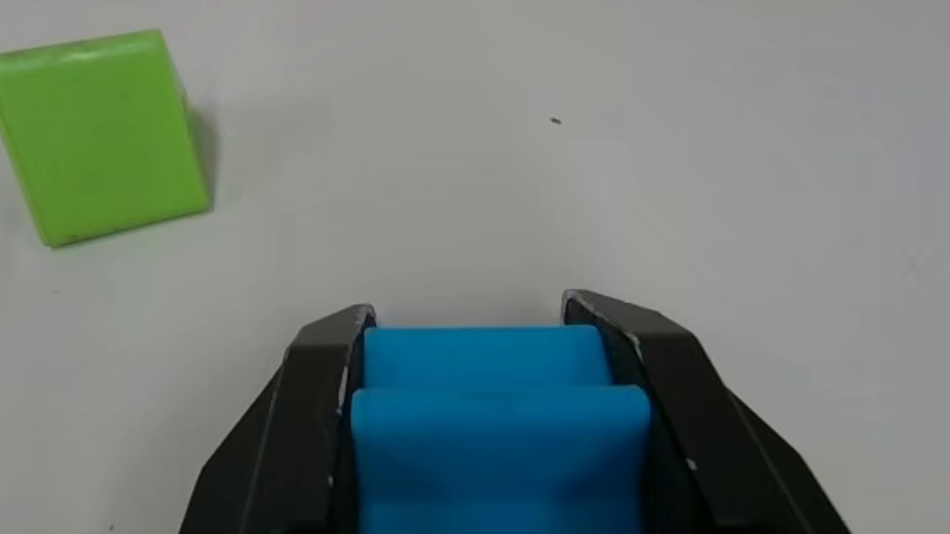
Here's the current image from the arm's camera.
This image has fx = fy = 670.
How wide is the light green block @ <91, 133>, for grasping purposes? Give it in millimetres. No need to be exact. The light green block @ <91, 133> measures 33 mm across.
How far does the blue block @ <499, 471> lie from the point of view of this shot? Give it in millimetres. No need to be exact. The distance from the camera to the blue block @ <499, 471> is 68 mm.
